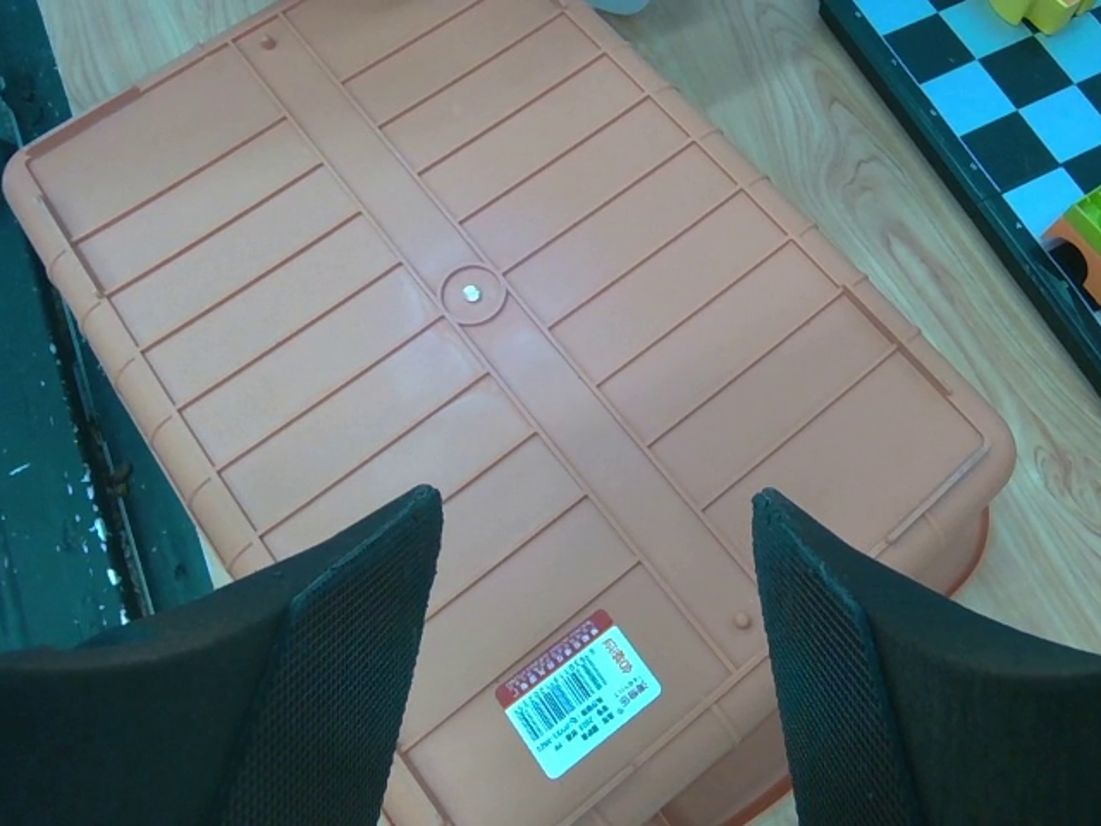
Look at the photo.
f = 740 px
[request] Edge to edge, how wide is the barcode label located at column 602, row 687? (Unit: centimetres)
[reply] 2 cm
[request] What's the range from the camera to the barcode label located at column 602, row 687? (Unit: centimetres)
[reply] 21 cm
